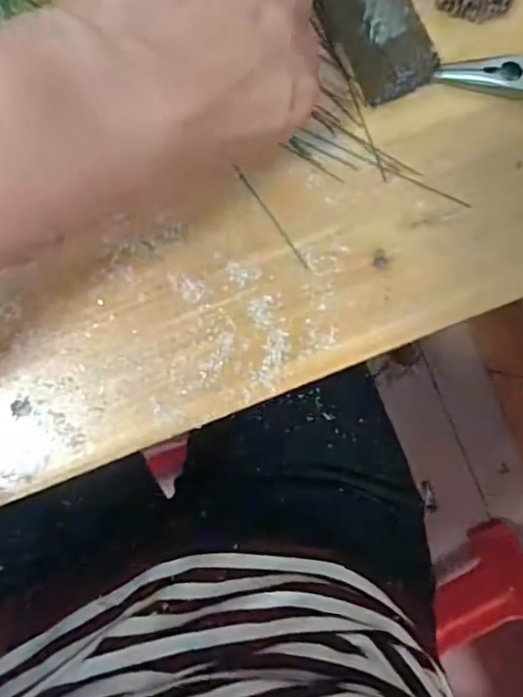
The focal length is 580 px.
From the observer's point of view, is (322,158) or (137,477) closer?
(322,158)

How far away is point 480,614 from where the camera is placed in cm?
81.3

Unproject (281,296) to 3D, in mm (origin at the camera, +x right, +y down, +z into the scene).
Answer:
(10, -24, 265)

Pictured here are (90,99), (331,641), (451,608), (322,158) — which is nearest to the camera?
(90,99)

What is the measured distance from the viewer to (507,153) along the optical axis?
26.8cm

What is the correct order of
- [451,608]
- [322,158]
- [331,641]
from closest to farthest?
[322,158], [331,641], [451,608]

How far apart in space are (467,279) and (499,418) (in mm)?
804

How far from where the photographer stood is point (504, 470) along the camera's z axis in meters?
0.987

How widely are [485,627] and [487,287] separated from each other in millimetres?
706

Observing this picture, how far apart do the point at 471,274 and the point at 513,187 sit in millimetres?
48

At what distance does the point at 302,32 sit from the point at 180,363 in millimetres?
143

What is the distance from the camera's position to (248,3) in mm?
178

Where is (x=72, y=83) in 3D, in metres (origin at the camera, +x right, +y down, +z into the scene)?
(-0.050, -0.071, 0.157)

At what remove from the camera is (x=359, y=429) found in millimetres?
467

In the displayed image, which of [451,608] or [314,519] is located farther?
[451,608]

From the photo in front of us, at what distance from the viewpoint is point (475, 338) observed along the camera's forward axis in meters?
1.004

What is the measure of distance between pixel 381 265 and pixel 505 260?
0.059 m

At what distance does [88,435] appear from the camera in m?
0.264

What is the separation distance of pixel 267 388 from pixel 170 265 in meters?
0.070

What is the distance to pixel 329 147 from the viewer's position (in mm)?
263

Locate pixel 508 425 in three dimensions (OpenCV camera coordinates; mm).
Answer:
(423, 131, 976)

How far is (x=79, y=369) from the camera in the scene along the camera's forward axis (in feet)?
0.862

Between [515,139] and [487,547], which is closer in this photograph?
[515,139]
